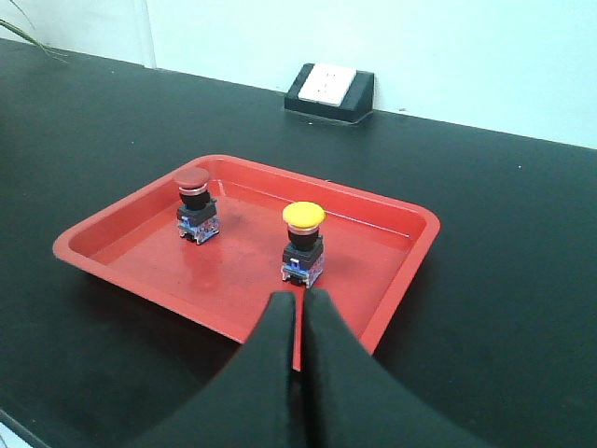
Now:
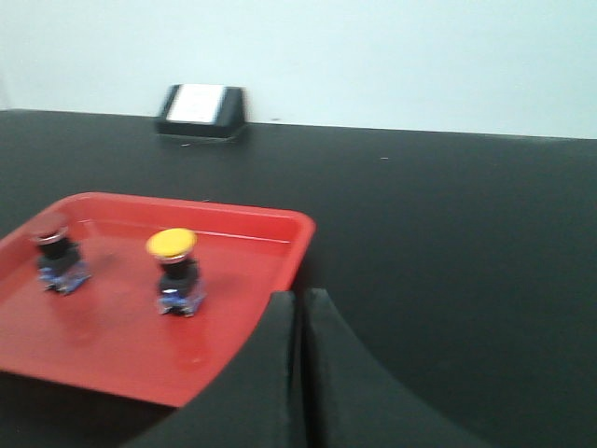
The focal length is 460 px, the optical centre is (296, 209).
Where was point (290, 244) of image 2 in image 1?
[412, 239]
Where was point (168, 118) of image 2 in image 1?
[297, 95]
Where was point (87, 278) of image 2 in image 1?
[215, 233]
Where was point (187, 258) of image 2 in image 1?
[316, 232]
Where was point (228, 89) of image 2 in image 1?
[357, 73]
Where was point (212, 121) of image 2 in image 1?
[339, 104]
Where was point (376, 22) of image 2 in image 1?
[536, 22]
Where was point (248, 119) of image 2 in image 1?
[375, 106]
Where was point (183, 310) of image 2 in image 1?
[304, 281]
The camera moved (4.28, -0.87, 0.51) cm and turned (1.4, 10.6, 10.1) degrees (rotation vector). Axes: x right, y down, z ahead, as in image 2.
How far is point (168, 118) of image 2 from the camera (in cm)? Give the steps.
In image 1: (297, 95)
Lens distortion: small
Without the rotation = (297, 95) rotated by (-1.4, -10.6, -10.1) degrees = (192, 114)
Shift in x = 192 - 168 = 24 px
Pixels from centre = 192 - 296 = -104 px
Depth = (focal length * move right - pixels from centre * move ahead) / shift = (460 * 4.28 - (-104) * 0.51) / 24 = (1968.8 - (-53.04)) / 24 = 2021.84 / 24 = 84.2 cm
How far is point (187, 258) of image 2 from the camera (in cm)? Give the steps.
In image 1: (316, 232)
Lens distortion: small
Without the rotation = (316, 232) rotated by (-1.4, -10.6, -10.1) degrees = (236, 247)
Shift in x = 236 - 187 = 49 px
Pixels from centre = 236 - 296 = -60 px
Depth = (focal length * move right - pixels from centre * move ahead) / shift = (460 * 4.28 - (-60) * 0.51) / 49 = (1968.8 - (-30.6)) / 49 = 1999.4 / 49 = 40.8 cm
